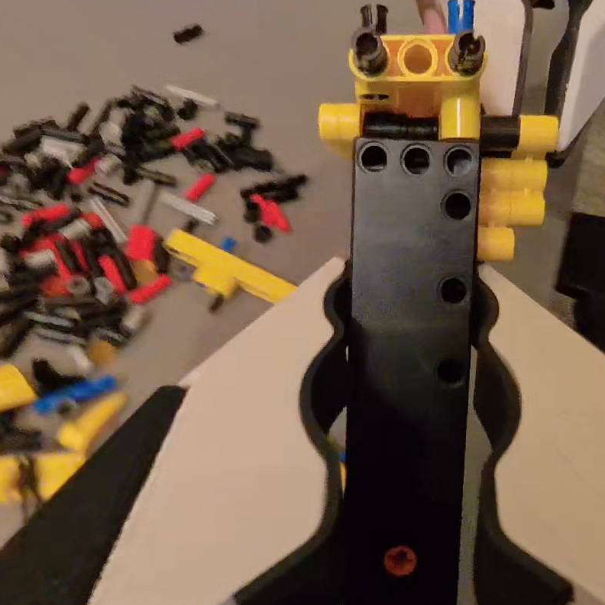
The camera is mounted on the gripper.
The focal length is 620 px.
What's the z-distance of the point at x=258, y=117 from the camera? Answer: 12.4 in
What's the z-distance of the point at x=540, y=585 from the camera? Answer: 2.5 in
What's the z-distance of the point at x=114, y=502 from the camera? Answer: 3.2 in
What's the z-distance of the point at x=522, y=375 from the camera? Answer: 3.6 in
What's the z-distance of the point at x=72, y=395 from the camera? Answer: 8.5 in
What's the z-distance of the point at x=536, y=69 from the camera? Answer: 15.0 in
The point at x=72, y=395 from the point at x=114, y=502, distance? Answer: 5.7 in
